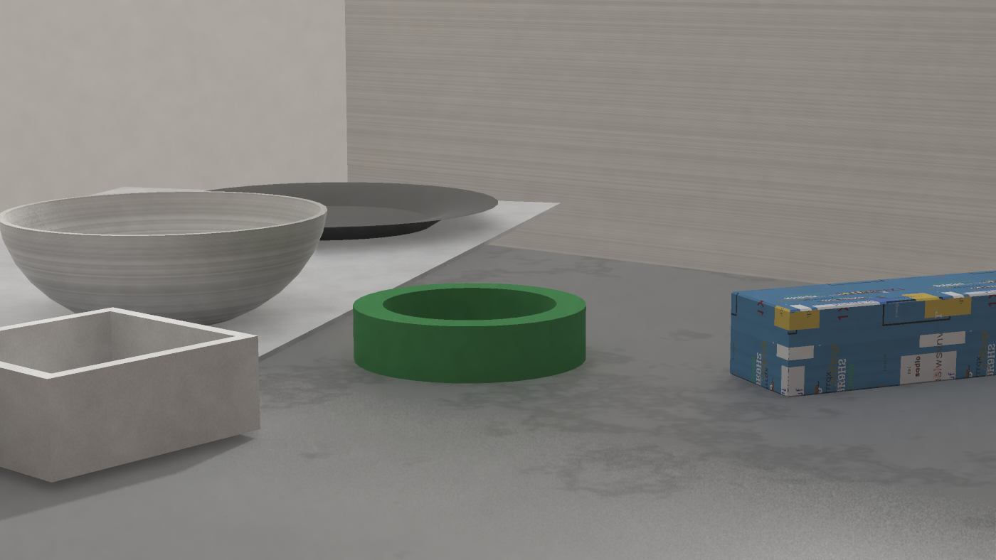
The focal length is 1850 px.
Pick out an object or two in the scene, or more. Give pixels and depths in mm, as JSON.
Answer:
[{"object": "tray", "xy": [120, 392], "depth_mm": 628}, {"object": "bowl", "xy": [164, 263], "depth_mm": 815}]

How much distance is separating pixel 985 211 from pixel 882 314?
505mm

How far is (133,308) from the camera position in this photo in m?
0.834

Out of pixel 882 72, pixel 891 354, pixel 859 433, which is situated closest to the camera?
pixel 859 433

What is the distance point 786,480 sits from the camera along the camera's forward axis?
0.621 meters

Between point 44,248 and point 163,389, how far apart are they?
0.683 feet

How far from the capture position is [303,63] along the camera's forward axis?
4.855 metres

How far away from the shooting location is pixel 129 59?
14.795 ft

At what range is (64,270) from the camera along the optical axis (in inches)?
32.47

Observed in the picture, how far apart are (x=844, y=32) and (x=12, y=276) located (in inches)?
23.20

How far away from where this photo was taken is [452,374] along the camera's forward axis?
0.761 m

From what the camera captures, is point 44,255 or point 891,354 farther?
point 44,255

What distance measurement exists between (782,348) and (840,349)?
25mm

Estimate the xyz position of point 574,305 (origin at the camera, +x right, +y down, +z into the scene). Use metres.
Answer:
(0.033, 0.011, 0.803)

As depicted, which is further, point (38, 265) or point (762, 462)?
point (38, 265)

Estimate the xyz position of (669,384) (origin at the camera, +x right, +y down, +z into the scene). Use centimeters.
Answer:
(7.1, 4.3, 76.0)

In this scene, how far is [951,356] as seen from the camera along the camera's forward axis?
764 mm

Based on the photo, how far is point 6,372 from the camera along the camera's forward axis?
619 millimetres
